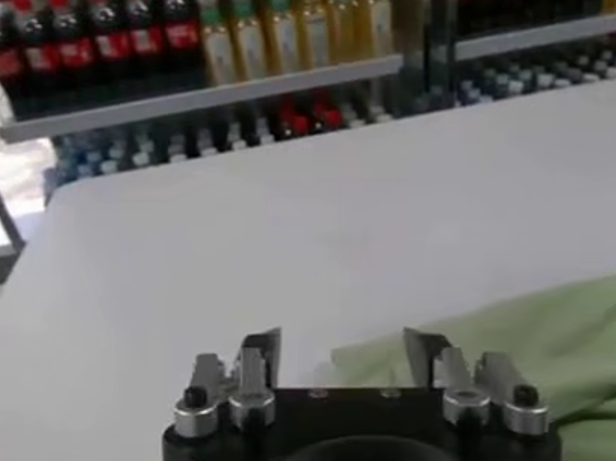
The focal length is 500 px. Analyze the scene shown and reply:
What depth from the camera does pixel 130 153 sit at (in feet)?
3.925

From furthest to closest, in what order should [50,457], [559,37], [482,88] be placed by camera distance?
[482,88]
[559,37]
[50,457]

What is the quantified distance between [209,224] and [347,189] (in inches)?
5.55

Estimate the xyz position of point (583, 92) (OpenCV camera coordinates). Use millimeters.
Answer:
(355, -177, 632)

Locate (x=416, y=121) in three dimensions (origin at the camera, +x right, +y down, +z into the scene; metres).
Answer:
(0.136, -0.136, 0.620)

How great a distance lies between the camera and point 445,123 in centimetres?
61.0

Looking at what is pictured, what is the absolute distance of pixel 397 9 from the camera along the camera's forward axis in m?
1.078

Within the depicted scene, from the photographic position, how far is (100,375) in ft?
1.104

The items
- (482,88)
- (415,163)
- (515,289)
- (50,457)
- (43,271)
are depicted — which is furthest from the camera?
(482,88)

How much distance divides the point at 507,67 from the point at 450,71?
0.378 m

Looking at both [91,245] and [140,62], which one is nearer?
[91,245]

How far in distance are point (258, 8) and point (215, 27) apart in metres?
0.117

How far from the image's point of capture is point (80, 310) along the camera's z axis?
39.8 cm

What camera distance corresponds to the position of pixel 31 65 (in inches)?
39.10

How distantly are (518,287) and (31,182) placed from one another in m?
1.605

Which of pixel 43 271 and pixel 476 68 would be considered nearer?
pixel 43 271

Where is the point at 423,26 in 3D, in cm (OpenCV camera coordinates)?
(23.5, -41.7, 100.8)

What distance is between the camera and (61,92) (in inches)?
40.84

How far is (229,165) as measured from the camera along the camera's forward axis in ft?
1.910

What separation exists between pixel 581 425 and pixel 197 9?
3.329ft

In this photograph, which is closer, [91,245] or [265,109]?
[91,245]

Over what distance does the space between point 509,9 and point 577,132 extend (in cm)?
73.0

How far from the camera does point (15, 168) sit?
5.093 ft
